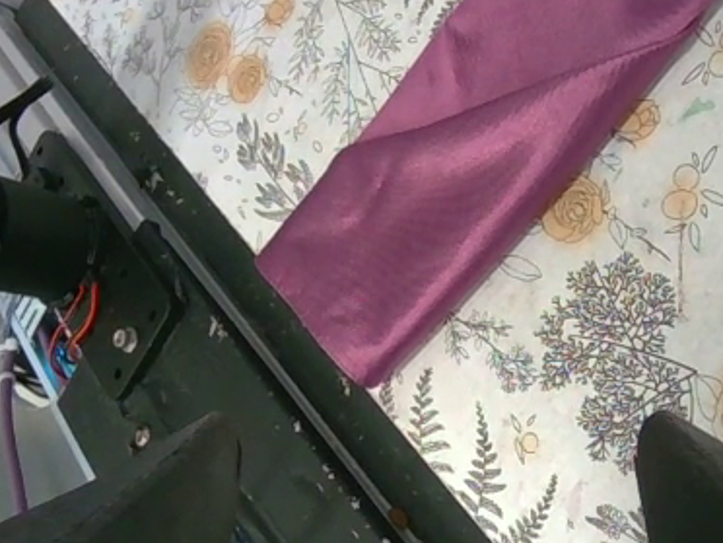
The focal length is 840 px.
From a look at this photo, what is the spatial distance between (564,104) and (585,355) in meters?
0.092

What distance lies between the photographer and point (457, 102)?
1.134 feet

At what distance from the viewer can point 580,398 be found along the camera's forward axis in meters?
0.297

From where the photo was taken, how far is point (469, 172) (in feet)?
1.069

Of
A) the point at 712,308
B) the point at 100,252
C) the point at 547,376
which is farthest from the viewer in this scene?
the point at 100,252

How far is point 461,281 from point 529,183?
4.6 cm

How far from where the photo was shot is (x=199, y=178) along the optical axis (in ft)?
1.542

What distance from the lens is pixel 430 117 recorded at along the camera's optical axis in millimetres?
352

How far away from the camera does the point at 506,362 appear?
1.054ft

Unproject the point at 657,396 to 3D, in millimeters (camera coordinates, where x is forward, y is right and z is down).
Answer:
(279, 102, 43)

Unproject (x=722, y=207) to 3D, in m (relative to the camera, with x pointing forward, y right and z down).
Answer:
(0.278, 0.123, -0.022)

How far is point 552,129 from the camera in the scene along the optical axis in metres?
0.307

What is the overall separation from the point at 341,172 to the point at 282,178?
0.063 metres

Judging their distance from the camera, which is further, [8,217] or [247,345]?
[8,217]

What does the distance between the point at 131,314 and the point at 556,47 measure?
0.895 feet

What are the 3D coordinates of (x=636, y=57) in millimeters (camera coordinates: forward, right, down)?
(293, 97, -75)

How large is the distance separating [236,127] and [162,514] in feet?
1.199

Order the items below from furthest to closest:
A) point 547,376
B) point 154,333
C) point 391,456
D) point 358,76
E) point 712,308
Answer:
1. point 154,333
2. point 358,76
3. point 391,456
4. point 547,376
5. point 712,308

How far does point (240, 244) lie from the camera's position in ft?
1.459

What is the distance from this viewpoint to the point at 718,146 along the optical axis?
0.284 meters

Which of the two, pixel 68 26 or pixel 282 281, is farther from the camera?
pixel 68 26

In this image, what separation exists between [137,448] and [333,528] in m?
0.139

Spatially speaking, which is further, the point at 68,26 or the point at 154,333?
the point at 68,26
